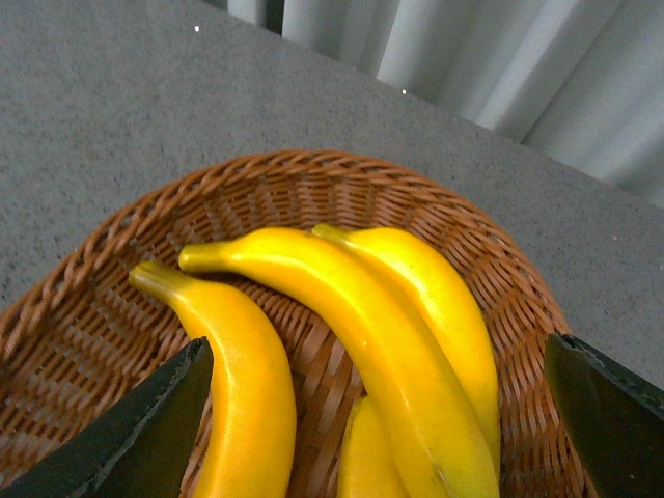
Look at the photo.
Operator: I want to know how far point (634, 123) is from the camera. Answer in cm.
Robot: 37.5
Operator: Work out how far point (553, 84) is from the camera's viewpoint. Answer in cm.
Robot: 38.6
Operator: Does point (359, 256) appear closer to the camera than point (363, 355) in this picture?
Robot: No.
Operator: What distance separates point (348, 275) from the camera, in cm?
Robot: 21.7
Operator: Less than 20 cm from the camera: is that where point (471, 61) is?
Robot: No.
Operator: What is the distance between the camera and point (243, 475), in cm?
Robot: 16.8
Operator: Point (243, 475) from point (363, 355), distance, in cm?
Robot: 7.3
